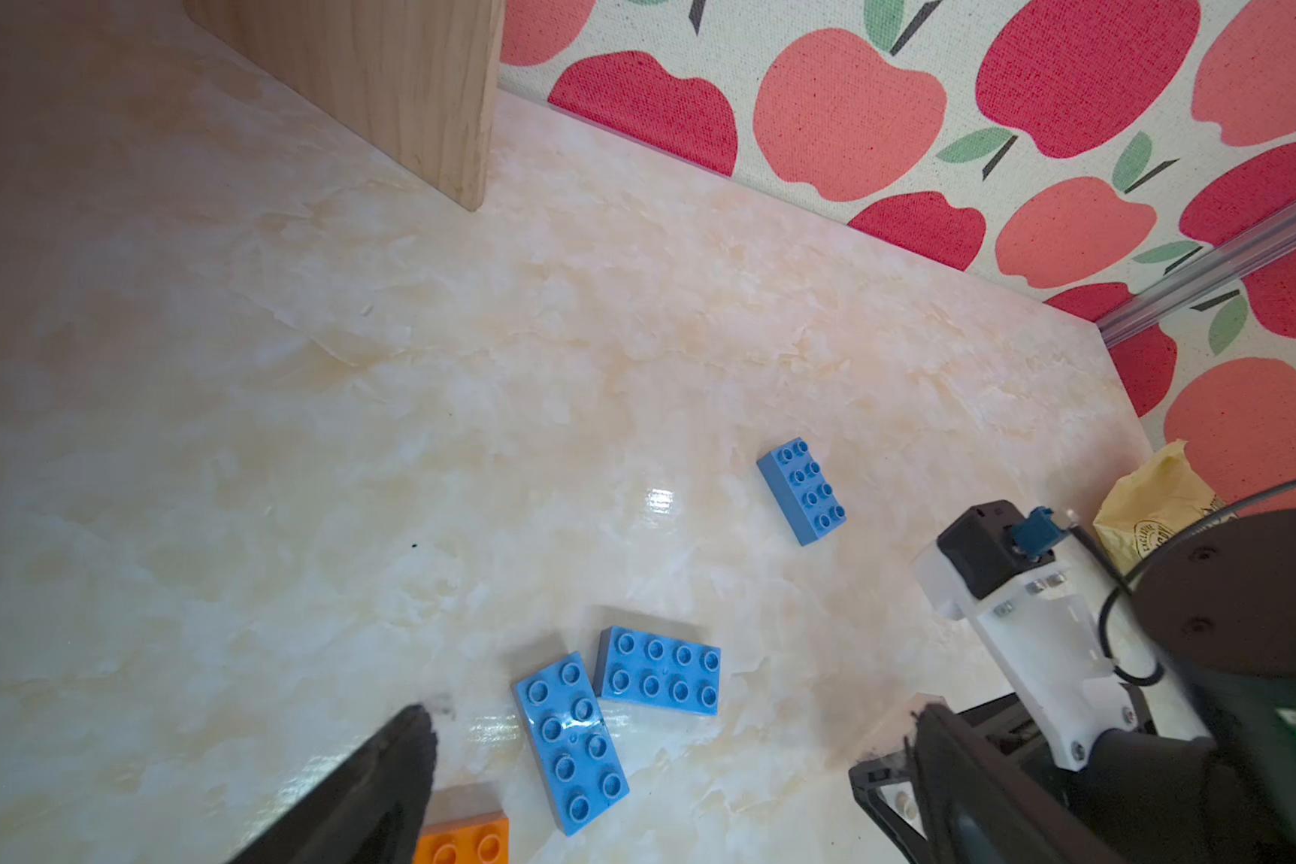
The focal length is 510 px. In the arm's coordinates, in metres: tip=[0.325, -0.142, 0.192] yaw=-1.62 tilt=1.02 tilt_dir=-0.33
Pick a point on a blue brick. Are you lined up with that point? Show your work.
Blue brick: at (584, 778)
Where the gripper would land, going straight down: (531, 728)
Gap right in the picture: about 0.025 m
Gap up in the picture: about -0.019 m
Picture right, in the arm's axes = (cos(yaw), sin(yaw)) = (cos(-1.62), sin(-1.62)) = (-0.049, -0.999)
Picture up, in the arm's axes = (-sin(yaw), cos(yaw)) = (0.999, -0.049)
Move = gap right * picture right + gap up * picture up = 0.025 * (-0.049, -0.999) + (-0.019) * (0.999, -0.049) = (-0.020, -0.024) m
Goal = tip + move = (0.325, -0.142) + (-0.020, -0.024) = (0.305, -0.166) m
Length of the move = sqrt((-0.020)^2 + (-0.024)^2) = 0.031 m
Lined up (within 0.02 m)? 0.031 >= 0.02, so no
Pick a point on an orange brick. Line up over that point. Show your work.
Orange brick: at (458, 862)
Where the gripper would land, going straight down: (531, 728)
Gap right in the picture: about -0.023 m
Gap up in the picture: about -0.044 m
Picture right, in the arm's axes = (cos(yaw), sin(yaw)) = (cos(-1.62), sin(-1.62)) = (-0.049, -0.999)
Picture up, in the arm's axes = (-sin(yaw), cos(yaw)) = (0.999, -0.049)
Move = gap right * picture right + gap up * picture up = -0.023 * (-0.049, -0.999) + (-0.044) * (0.999, -0.049) = (-0.043, 0.025) m
Goal = tip + move = (0.325, -0.142) + (-0.043, 0.025) = (0.282, -0.117) m
Length of the move = sqrt((-0.043)^2 + 0.025^2) = 0.050 m
Lined up before the move (within 0.02 m)? 0.050 >= 0.02, so no
